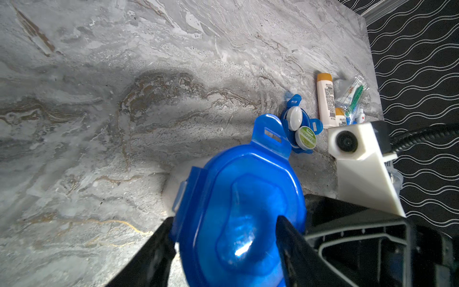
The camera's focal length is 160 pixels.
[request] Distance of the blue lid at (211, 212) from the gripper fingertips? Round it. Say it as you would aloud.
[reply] two centimetres
